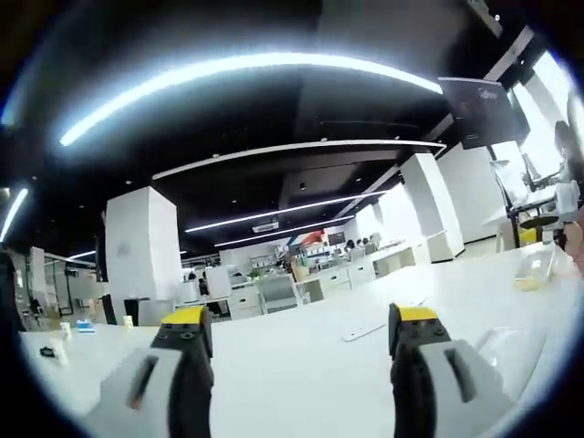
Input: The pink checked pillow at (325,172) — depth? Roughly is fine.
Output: not found
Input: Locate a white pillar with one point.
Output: (139,255)
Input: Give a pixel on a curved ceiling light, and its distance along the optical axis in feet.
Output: (245,64), 4 ft
